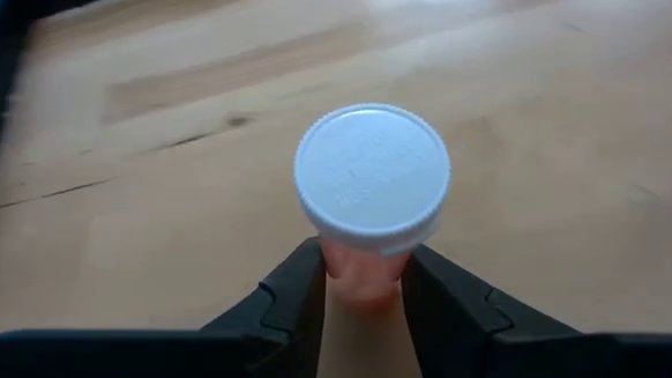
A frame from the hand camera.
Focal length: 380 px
(1) Estimate, in the real 3D scene, the distance from pixel (484, 221) to the white cap at pixel (371, 172). [mm] A rough figure will do.
Solution: 62 millimeters
(2) How far is the red medicine bottle at pixel (361, 282) from me, looking through this camera, in mm? A rough figure will do.
Solution: 92 millimeters
(3) How much distance separates the camera from pixel (484, 221), in mm? A rough figure will do.
Solution: 113 millimeters
